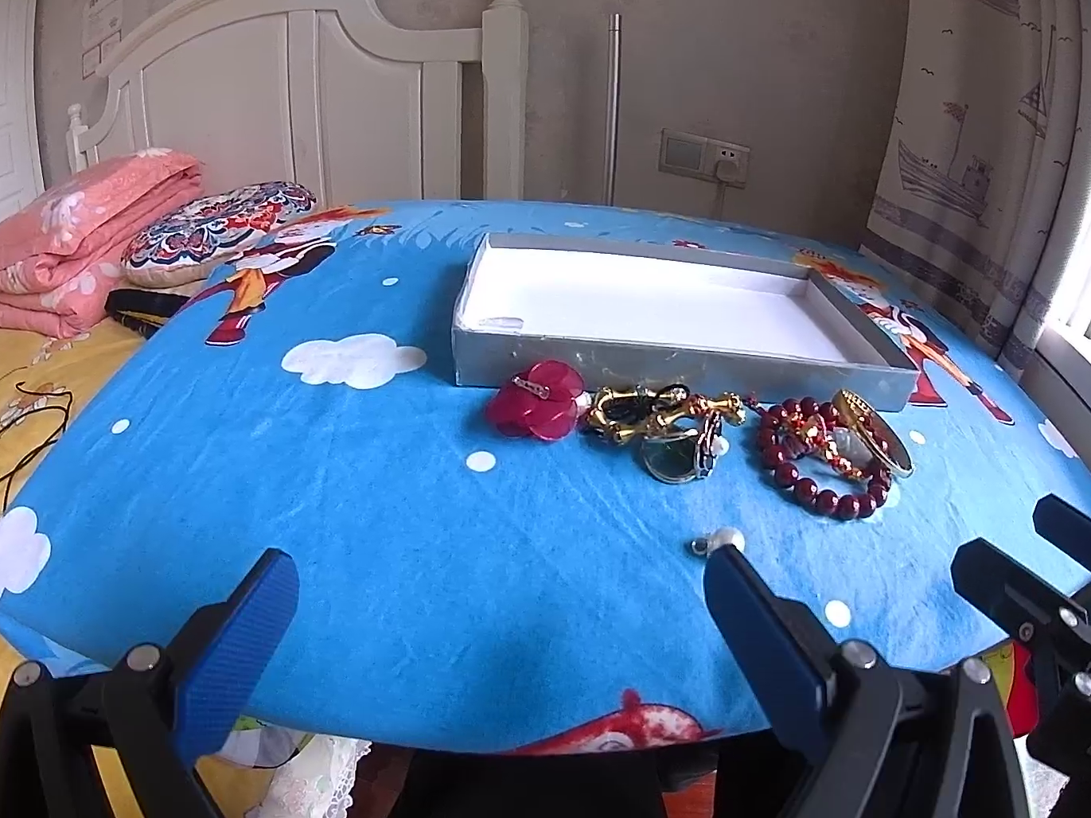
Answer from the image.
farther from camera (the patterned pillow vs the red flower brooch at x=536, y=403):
patterned pillow
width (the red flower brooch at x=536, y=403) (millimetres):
38
